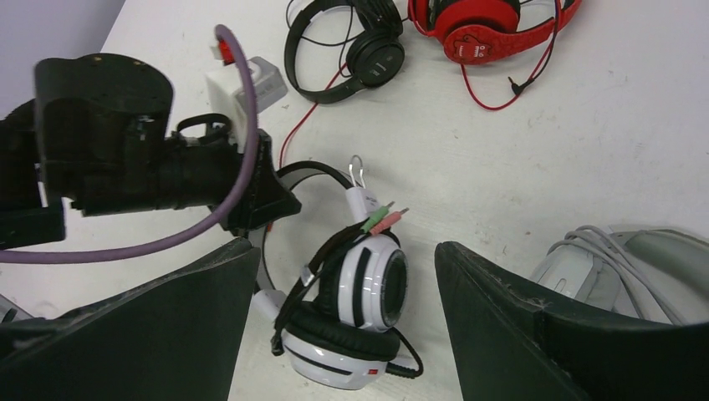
Q1. Sweeping your gaze from the left side of the picture, which of the red headphones near (478, 37) or the earcup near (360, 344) would you notice later?
A1. The red headphones

Q2. Moving at the same steady speed straight from the camera, which could the gripper reach last, the earcup or the black headphones near (375, 53)?
A2. The black headphones

Q3. Compared with the earcup, does the black headphones near (375, 53) need the focus ring turned more toward minimum focus?
A3. No

Q4. For the red headphones near (478, 37) to stay on its side of the gripper but get farther away, must it move right or left in the camera's view?
A4. Right

